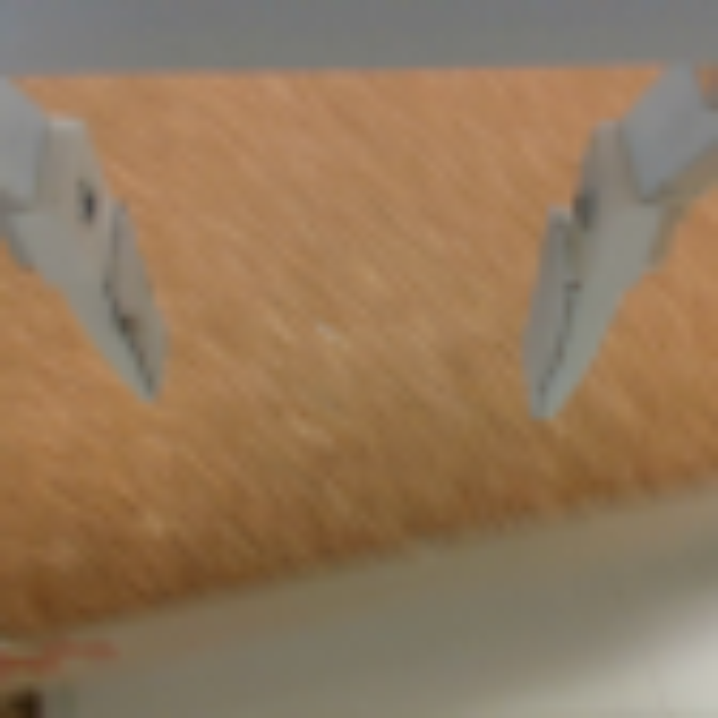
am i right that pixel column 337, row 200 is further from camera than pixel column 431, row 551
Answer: yes
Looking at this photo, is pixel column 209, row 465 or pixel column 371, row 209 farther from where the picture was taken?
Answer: pixel column 371, row 209
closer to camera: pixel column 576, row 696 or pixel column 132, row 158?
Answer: pixel column 576, row 696
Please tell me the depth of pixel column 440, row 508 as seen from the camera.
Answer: around 25.0cm
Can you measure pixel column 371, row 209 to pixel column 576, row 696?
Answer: around 17.6cm
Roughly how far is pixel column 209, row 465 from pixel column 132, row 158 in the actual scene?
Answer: around 13.8cm
